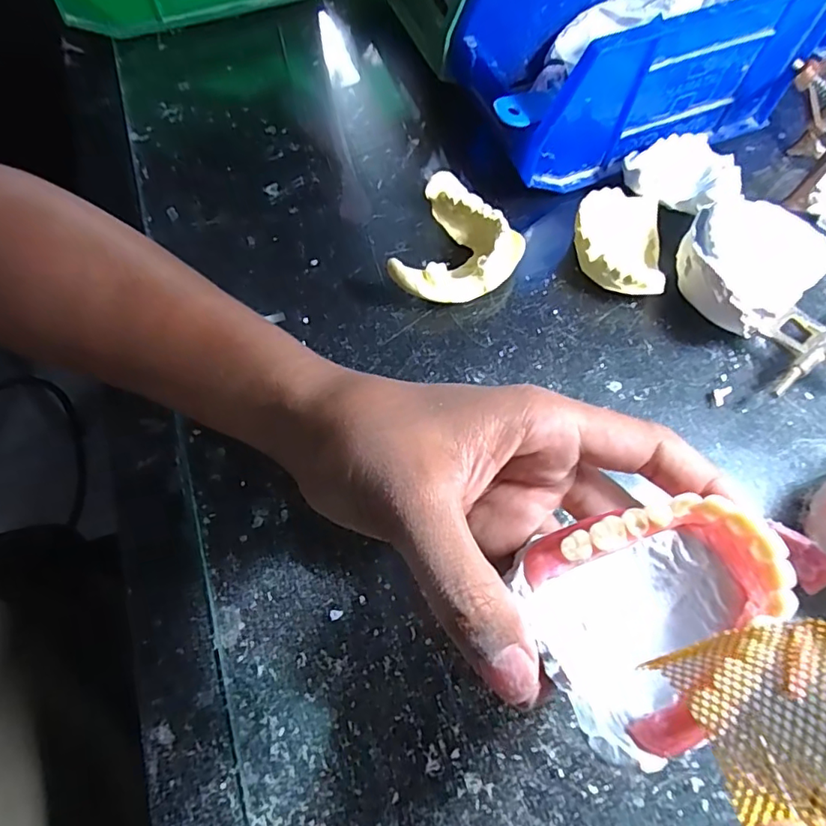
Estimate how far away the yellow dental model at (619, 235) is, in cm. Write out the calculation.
Edge pixels: (619, 187), (619, 294)
True span ≈ 5.5 cm
Span in the image = 294 − 187 = 107 px
Focal length ≈ 550 px
Distance from the camera = focal length × true span ÷ span in the image = 550 × 5.5 ÷ 107 = 28.3 cm
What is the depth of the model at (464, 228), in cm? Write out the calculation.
Edge pixels: (477, 195), (424, 299)
True span ≈ 6.1 cm
Span in the image = √((477 − 424)² + (299 − 195)²) = 117 px
Distance from the camera = focal length × true span ÷ span in the image = 550 × 6.1 ÷ 117 = 28.7 cm
